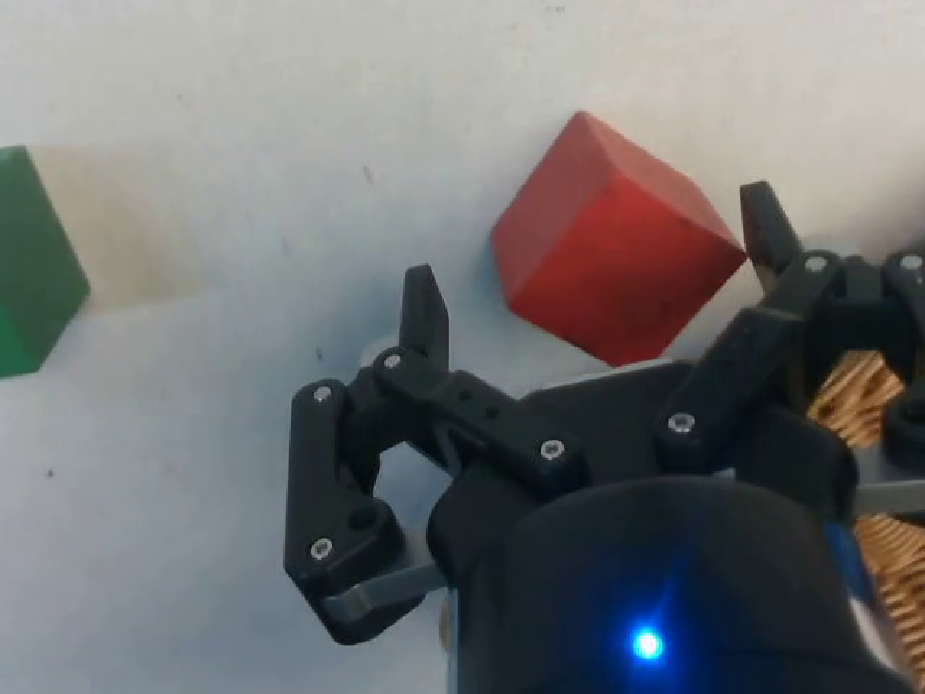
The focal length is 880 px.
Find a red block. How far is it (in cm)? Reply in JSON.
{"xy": [614, 249], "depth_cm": 23.3}
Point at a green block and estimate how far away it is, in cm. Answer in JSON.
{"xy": [44, 281], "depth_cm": 25.9}
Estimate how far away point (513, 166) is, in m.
0.275
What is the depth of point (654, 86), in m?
0.265
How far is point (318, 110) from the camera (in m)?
0.262
